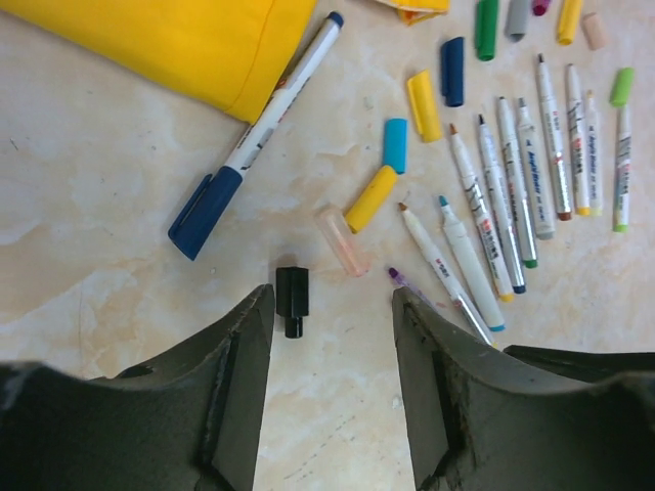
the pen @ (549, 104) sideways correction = right 0.168 m
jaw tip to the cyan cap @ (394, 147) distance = 0.111 m
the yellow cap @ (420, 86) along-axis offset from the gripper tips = 0.141 m
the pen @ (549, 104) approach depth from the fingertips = 0.207 m
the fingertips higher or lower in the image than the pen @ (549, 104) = lower
